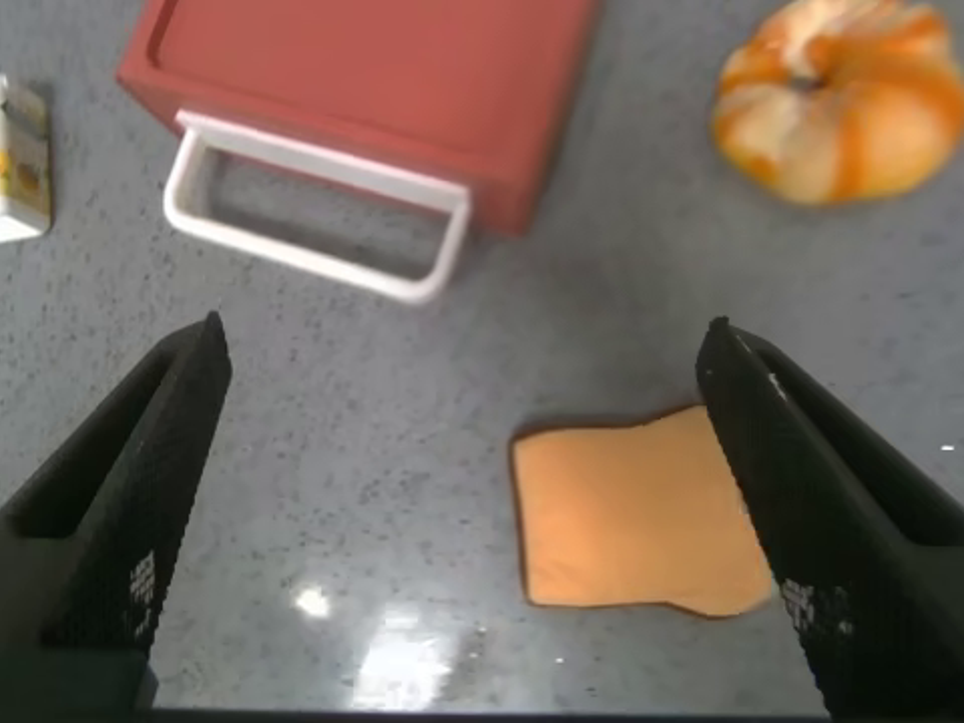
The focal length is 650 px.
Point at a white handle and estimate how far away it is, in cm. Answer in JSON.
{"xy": [272, 149], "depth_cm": 31.4}
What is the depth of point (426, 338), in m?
0.345
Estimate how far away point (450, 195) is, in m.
0.295
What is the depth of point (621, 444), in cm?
30.6
